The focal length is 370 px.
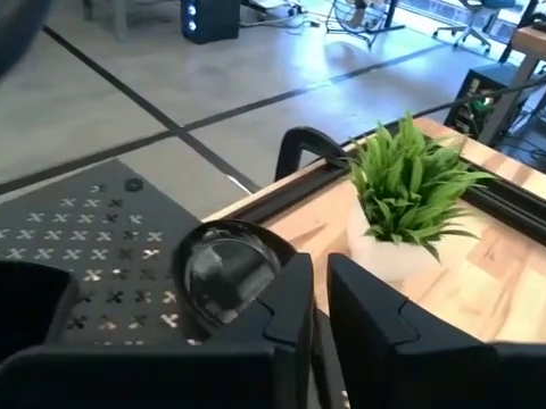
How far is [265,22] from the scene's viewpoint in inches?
156.43

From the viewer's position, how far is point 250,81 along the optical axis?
2.797 meters

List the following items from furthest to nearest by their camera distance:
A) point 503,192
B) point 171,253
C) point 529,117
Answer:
point 529,117 → point 503,192 → point 171,253

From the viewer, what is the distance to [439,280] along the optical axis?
38.4 centimetres

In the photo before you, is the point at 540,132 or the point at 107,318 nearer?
the point at 107,318

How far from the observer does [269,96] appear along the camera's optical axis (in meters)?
2.634

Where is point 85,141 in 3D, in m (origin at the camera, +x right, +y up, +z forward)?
(-0.989, 0.334, 1.986)

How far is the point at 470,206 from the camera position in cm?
49.2

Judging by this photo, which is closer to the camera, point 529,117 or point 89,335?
point 89,335

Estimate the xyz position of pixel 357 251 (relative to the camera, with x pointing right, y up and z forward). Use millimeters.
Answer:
(85, -47, 366)

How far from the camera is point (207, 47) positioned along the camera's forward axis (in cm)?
321.8

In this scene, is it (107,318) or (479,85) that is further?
(479,85)

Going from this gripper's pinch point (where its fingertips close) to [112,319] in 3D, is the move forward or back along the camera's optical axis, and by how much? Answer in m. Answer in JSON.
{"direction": "forward", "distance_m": 0.034}

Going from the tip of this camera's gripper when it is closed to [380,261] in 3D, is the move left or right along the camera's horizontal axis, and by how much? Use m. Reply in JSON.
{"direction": "right", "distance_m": 0.089}

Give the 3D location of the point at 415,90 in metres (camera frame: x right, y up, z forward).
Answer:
(1.201, 0.961, 3.051)

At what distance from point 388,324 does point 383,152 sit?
270 mm

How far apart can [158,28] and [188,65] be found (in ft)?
2.754

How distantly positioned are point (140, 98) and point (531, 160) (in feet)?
7.706

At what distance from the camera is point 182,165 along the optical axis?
1.917 m

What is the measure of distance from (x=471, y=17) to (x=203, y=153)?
11.524ft

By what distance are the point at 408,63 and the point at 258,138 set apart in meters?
2.164

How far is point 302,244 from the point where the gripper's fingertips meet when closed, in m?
0.288

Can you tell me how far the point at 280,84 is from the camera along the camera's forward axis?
2.808m

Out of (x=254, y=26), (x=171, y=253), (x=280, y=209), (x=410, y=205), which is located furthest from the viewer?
(x=254, y=26)

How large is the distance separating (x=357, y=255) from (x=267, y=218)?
107 mm

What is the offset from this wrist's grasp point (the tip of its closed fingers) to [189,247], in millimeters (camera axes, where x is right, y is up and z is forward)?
(-51, 2, 52)

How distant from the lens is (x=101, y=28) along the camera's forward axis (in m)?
3.252
